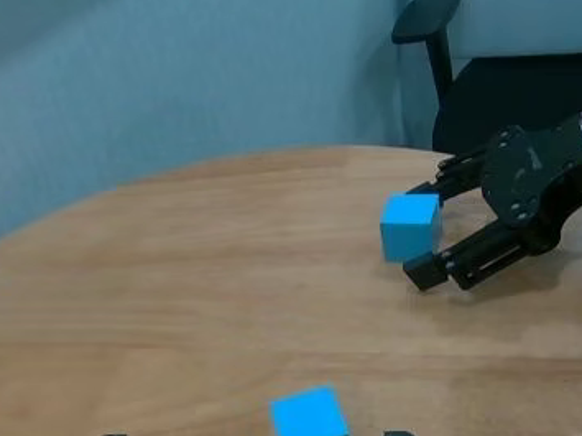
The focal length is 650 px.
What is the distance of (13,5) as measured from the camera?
564 mm

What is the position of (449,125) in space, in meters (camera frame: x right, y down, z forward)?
(0.277, -0.161, 1.203)

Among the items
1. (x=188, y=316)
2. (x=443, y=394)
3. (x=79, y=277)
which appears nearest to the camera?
(x=443, y=394)

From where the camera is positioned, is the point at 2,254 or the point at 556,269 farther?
the point at 2,254

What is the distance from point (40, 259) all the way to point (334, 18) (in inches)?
30.81

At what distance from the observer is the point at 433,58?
1.289 m

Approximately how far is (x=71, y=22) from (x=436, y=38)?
80.6 centimetres

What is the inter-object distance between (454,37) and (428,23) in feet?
0.695

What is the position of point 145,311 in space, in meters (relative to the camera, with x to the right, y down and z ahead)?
(-0.096, 0.062, 0.414)

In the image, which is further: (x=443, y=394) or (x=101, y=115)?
(x=101, y=115)

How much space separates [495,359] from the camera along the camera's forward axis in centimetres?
33.1

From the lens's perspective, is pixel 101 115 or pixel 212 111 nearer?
pixel 101 115

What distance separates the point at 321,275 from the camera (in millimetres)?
411

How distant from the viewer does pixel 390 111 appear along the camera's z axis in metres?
1.420

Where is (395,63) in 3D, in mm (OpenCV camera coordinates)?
(213, -320, 1417)

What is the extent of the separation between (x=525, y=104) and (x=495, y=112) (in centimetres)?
5.4

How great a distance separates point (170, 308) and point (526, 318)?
211 mm

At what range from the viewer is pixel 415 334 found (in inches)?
13.95

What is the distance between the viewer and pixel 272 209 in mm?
485

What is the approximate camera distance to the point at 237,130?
908mm

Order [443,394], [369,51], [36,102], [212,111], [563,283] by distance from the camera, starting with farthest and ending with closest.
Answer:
[369,51] → [212,111] → [36,102] → [563,283] → [443,394]

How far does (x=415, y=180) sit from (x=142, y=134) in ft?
1.202

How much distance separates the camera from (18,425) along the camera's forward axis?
350 millimetres
